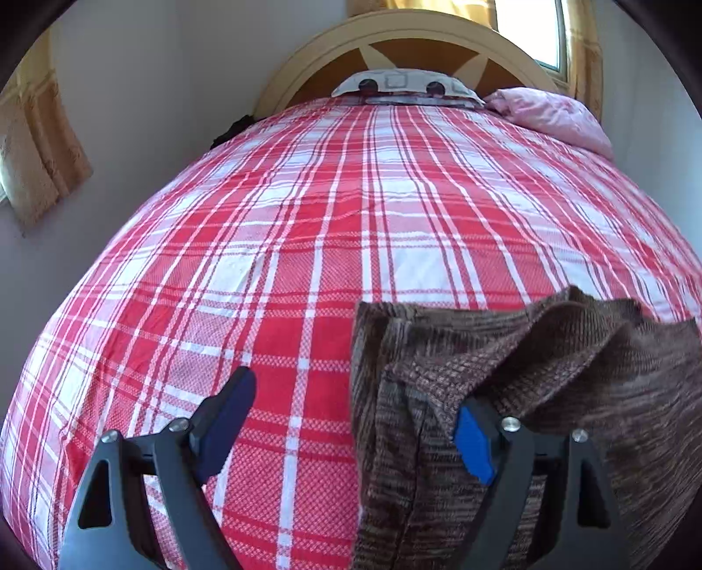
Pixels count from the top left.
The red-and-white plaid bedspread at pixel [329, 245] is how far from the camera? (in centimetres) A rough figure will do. 24 centimetres.
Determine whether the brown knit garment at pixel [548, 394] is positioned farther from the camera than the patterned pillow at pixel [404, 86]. No.
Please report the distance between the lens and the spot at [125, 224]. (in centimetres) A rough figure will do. 41 centimetres.
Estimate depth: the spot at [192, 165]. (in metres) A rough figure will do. 0.60 metres.
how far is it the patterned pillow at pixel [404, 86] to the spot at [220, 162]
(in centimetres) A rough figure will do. 81 centimetres.
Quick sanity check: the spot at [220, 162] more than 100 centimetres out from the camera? No.
